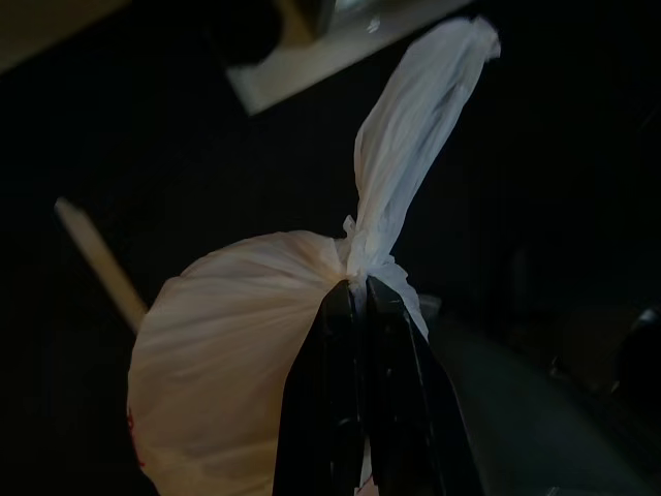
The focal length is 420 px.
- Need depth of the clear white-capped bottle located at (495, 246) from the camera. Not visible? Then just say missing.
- missing
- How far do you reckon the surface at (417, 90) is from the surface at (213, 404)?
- 4.0 inches
